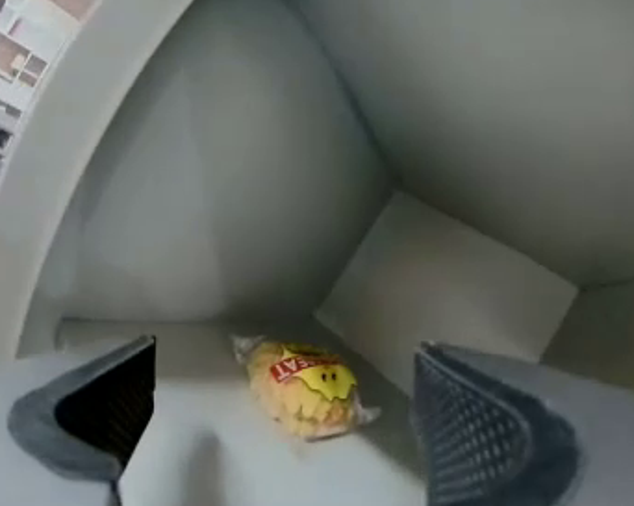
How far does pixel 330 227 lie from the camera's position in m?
0.327

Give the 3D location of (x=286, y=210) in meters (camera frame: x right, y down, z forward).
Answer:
(-0.028, -0.039, 0.252)

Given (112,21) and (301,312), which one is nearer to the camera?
(112,21)

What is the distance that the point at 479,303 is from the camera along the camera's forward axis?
1.130 ft

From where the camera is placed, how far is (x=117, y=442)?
0.191 feet

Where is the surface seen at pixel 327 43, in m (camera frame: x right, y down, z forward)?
(0.012, -0.153, 0.172)

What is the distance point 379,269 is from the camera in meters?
0.408

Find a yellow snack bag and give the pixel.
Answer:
[308,390]

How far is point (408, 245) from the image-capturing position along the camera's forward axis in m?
0.395

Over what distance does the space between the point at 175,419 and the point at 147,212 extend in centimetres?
12.6

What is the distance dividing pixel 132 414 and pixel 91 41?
0.122 meters

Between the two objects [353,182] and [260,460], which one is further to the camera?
[353,182]

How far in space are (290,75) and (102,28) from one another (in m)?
0.138

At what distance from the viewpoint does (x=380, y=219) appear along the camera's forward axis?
0.416m

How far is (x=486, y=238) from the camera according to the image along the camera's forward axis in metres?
0.352

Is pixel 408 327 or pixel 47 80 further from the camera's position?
pixel 408 327

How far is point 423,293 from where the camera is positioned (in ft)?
1.240

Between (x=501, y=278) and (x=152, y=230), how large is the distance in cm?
38.6
